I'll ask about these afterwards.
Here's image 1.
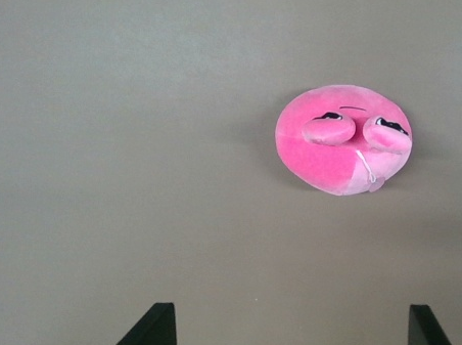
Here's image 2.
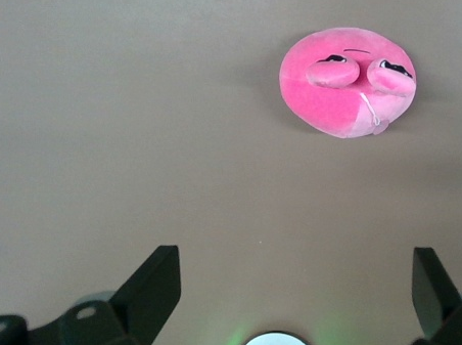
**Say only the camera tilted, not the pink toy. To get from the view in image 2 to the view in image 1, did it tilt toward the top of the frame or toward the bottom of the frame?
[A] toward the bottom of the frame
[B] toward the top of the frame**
[B] toward the top of the frame

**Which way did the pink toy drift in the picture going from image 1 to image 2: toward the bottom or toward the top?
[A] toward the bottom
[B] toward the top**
[B] toward the top

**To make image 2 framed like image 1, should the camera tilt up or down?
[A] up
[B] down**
[A] up

